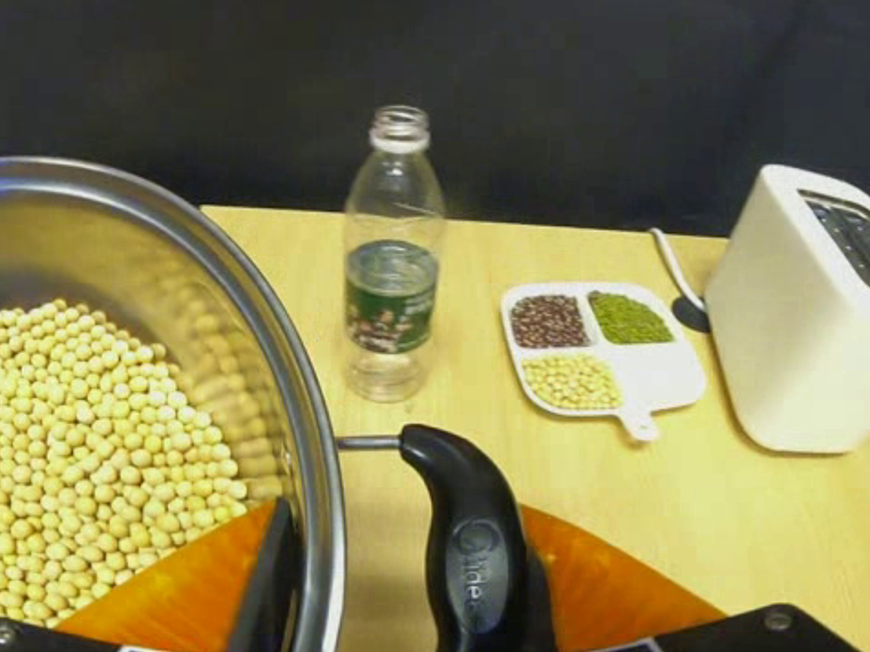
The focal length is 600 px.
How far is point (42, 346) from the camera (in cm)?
21.1
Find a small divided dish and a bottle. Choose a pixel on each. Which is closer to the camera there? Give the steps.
Small divided dish: pixel (655, 369), depth ≈ 44.2 cm
Bottle: pixel (395, 214), depth ≈ 33.0 cm
Compare the depths: 33.0 < 44.2
Answer: bottle
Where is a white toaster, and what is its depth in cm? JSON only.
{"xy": [834, 309], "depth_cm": 28.4}
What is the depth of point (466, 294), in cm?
54.0
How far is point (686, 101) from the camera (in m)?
0.582
